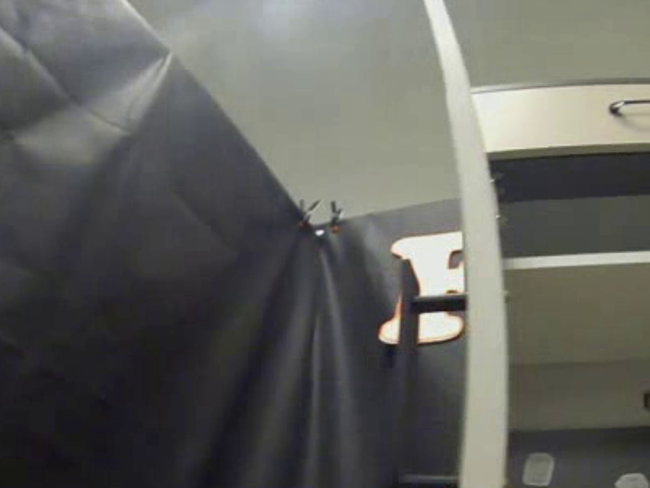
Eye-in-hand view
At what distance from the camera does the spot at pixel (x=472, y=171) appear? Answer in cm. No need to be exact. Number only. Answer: 29
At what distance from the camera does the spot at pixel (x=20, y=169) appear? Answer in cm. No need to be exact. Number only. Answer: 56
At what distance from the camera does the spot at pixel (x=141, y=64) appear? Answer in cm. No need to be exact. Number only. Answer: 91
